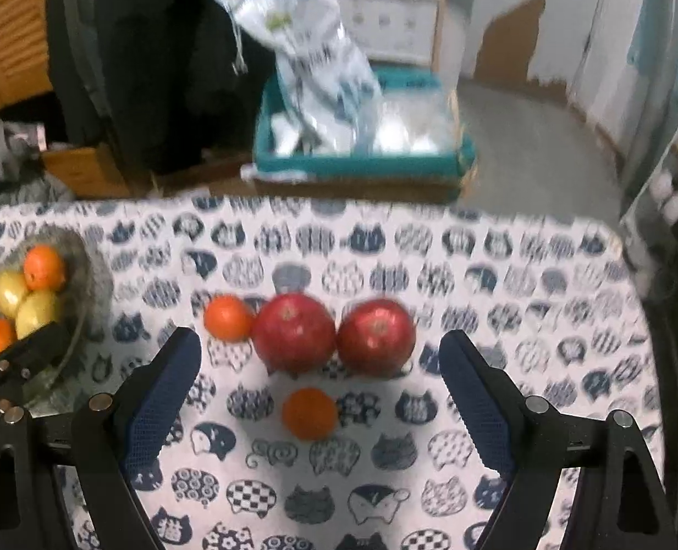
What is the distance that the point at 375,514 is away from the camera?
0.223 meters

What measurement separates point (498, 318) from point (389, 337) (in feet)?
0.478

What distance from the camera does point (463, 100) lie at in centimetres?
129.9

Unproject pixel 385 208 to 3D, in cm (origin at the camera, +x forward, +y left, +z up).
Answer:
(37.6, -5.2, 7.4)

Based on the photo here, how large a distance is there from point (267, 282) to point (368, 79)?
1.482ft

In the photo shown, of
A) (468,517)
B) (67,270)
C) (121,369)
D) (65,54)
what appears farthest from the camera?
(65,54)

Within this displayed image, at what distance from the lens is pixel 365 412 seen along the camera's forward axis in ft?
0.939

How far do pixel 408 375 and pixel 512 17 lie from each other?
5.275 feet

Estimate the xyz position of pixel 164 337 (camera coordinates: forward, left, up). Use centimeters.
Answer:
(29.2, 16.6, -6.3)

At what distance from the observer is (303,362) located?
264 mm

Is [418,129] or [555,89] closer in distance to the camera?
[418,129]

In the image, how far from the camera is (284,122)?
21.99 inches

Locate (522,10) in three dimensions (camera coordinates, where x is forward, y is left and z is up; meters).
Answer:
(1.003, -0.857, 1.148)

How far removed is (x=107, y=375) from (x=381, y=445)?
0.261 m

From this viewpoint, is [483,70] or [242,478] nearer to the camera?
[242,478]

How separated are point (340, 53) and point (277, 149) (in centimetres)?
21.7

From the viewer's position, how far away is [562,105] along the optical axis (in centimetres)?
136.5

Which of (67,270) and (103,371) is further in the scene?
(67,270)

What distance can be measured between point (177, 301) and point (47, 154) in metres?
0.895

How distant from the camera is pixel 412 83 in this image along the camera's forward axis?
61.8cm

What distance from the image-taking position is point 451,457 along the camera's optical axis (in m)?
0.259

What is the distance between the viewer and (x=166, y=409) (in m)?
0.087

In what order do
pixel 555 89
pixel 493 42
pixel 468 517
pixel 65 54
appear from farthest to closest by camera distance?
pixel 555 89 → pixel 493 42 → pixel 65 54 → pixel 468 517
